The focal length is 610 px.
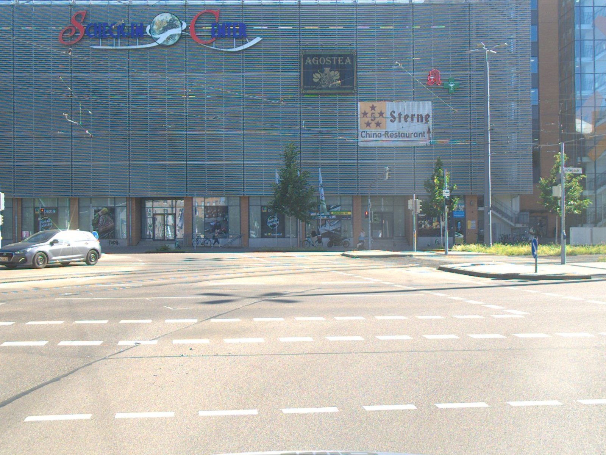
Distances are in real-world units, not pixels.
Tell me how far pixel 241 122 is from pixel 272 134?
310 cm

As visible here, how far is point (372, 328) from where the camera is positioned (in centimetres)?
906

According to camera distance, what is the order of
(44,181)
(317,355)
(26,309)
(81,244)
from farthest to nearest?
1. (44,181)
2. (81,244)
3. (26,309)
4. (317,355)

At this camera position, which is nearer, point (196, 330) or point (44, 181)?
point (196, 330)

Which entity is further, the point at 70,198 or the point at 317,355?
the point at 70,198

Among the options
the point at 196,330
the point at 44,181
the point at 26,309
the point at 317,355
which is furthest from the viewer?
the point at 44,181

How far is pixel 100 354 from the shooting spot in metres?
7.18

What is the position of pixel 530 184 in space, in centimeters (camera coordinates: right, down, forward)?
(2370, -424, 6401)

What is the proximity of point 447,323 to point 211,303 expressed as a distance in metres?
4.52

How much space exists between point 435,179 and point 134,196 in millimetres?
27599

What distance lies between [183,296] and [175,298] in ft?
1.30

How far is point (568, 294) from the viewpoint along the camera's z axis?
44.7ft

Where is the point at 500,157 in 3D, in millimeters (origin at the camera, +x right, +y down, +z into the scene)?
(19397, -6486, 60138)

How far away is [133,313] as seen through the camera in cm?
1049

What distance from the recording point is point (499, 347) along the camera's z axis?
310 inches

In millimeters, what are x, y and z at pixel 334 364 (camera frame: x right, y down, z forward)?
(350, 1449, 6788)

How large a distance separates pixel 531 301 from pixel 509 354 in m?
5.45

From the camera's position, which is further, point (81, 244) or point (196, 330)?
point (81, 244)

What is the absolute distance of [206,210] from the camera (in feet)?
190

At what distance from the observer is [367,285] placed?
15.6m

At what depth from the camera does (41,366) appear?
654cm

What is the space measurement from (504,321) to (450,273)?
31.5ft

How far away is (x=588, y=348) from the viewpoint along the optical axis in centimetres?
795
